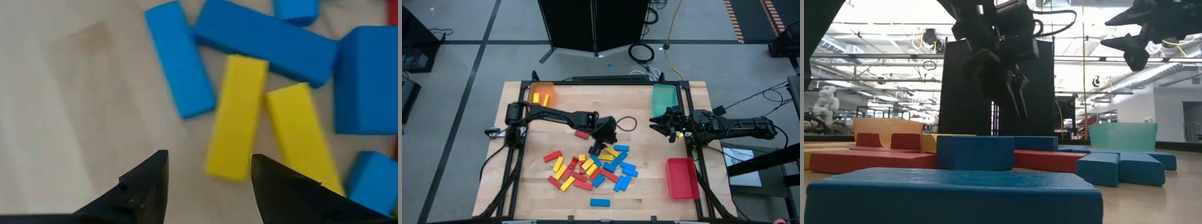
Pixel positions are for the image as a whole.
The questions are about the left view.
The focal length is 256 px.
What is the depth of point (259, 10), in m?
0.175
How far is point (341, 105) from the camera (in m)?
0.152
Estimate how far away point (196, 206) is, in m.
0.160
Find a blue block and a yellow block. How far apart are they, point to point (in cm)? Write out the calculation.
Blue block: at (180, 59), depth ≈ 15.9 cm
Yellow block: at (236, 118), depth ≈ 15.3 cm
Offset across the image ≈ 5.0 cm
Depth offset = 15.9 − 15.3 = 0.6 cm
Straight-line distance = √(offset across the image² + depth offset²) = √(5.0² + 0.6²) = 5.0 cm
